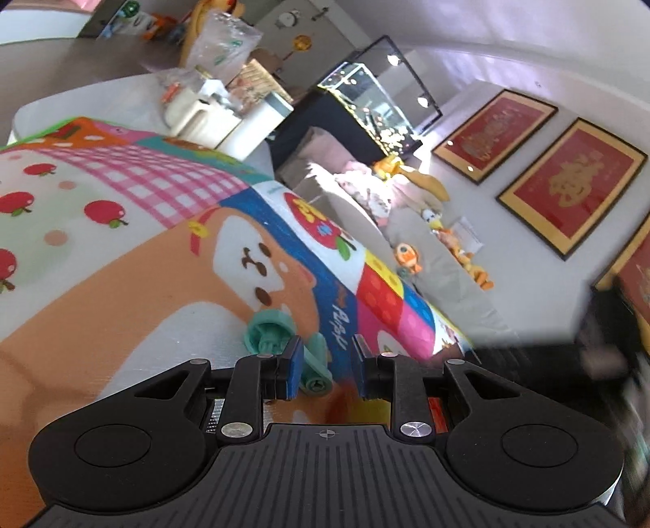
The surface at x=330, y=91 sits 80.3 inches from the camera.
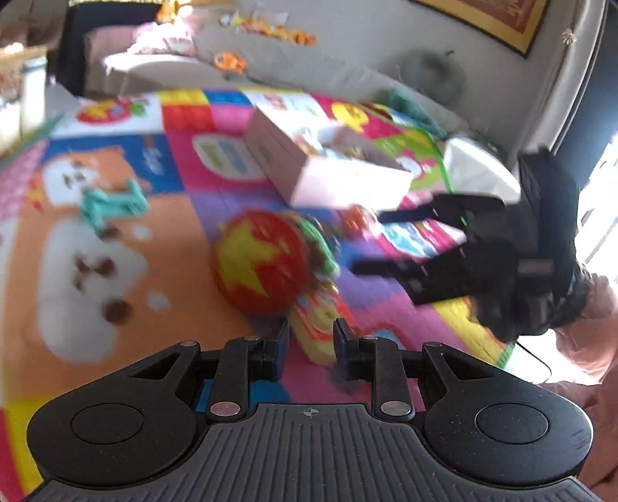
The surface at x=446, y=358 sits 3.3 inches from the camera.
